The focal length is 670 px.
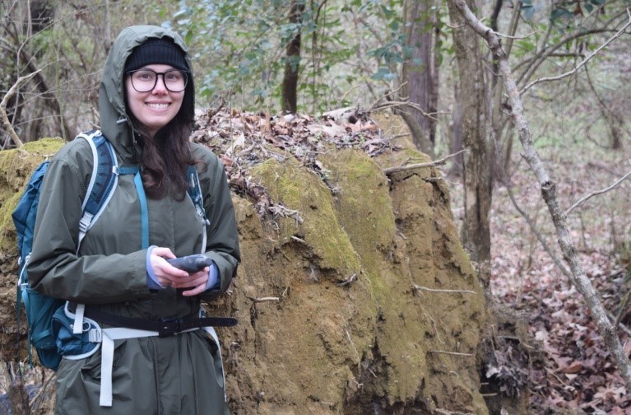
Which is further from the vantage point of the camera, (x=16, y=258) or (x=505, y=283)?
(x=505, y=283)

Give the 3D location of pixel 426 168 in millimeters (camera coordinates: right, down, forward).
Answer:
(980, -345, 5953)

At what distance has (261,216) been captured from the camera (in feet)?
13.4

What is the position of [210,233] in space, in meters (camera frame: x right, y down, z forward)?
(-0.48, 0.12, 3.05)

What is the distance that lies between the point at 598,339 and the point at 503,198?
9713 millimetres

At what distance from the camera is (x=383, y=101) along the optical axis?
6.55m

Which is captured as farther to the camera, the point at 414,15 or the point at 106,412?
the point at 414,15

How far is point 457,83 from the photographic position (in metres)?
16.3

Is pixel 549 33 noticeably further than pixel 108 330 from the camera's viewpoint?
Yes

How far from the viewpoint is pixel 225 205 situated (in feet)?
10.1

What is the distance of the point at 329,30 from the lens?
10.3m

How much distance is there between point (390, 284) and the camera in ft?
16.5

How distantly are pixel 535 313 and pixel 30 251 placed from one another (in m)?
8.00

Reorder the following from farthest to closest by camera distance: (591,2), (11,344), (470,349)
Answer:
(591,2) > (470,349) > (11,344)

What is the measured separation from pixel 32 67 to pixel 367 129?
5.59 m

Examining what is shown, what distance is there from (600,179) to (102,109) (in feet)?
55.8

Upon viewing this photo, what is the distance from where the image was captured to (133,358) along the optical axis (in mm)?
2646

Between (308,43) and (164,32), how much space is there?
29.1 ft

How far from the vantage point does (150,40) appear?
2.81 m

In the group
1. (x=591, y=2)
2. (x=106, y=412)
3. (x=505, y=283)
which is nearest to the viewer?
(x=106, y=412)

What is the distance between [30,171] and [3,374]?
3.63 feet

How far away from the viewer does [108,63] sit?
111 inches

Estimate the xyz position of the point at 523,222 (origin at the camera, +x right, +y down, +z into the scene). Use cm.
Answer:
(466, 34, 1509)
